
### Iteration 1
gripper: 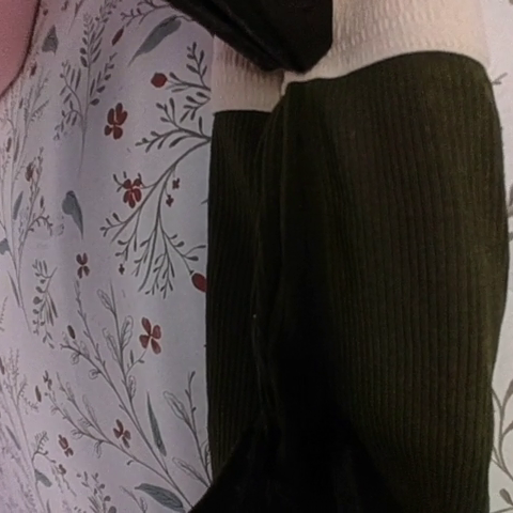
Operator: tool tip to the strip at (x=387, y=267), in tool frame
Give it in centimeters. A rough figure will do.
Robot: right 2 centimetres, then up 5 centimetres, then forward 0 centimetres

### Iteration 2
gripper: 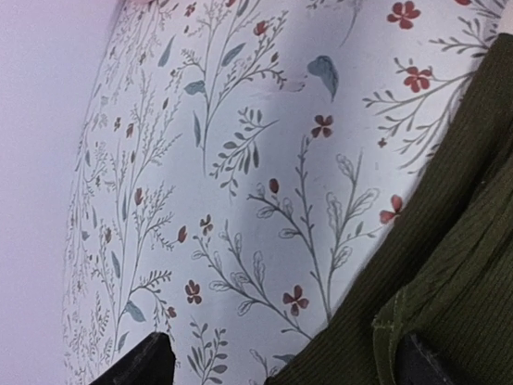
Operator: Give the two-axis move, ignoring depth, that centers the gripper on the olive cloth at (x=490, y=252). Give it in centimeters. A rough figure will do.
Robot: right 6 centimetres, then up 3 centimetres

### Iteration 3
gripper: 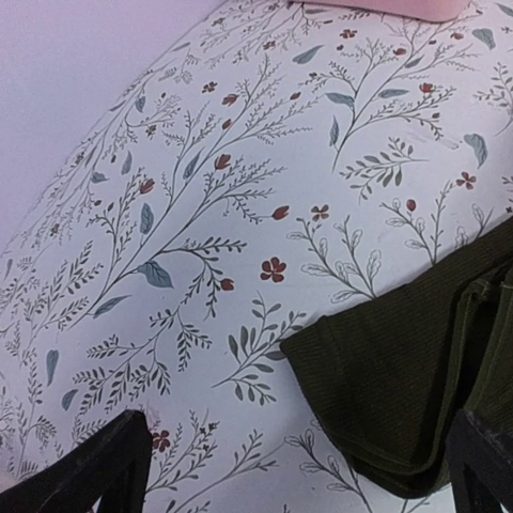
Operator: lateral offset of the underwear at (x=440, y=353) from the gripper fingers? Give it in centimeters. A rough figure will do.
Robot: right 7 centimetres
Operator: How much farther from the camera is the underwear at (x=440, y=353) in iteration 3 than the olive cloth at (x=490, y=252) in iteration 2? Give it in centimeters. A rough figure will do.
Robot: 8 centimetres
